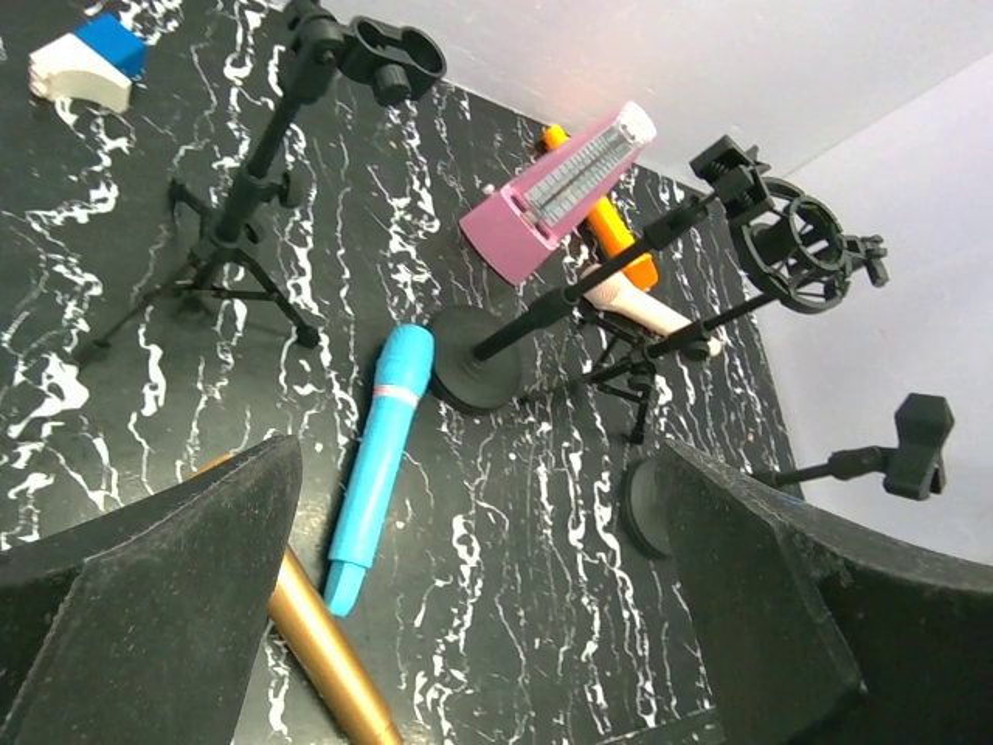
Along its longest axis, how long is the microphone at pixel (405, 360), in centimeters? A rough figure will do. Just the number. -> 23
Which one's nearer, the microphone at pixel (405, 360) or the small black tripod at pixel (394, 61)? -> small black tripod
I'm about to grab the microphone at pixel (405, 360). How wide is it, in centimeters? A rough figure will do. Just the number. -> 3
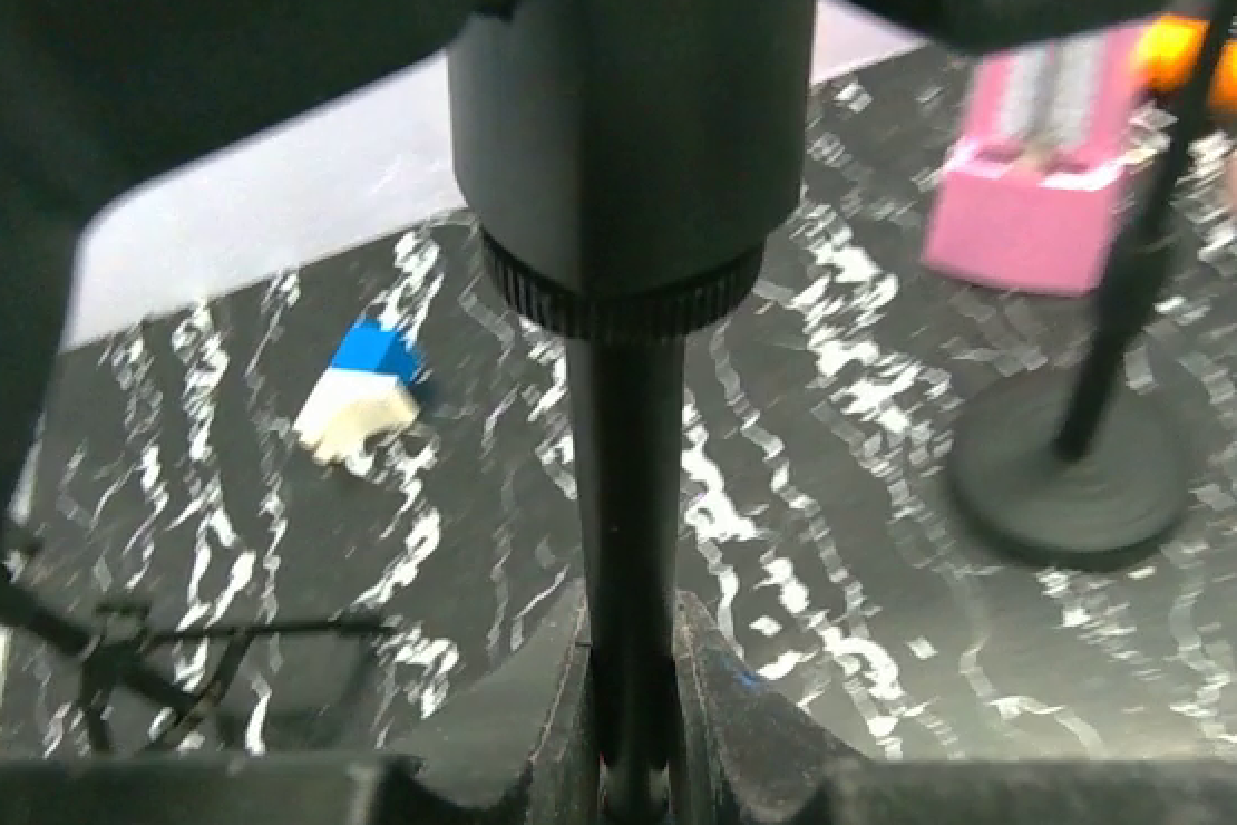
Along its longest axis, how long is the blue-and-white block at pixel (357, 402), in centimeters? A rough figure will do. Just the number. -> 8
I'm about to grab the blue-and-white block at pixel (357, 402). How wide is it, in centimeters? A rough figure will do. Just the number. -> 5
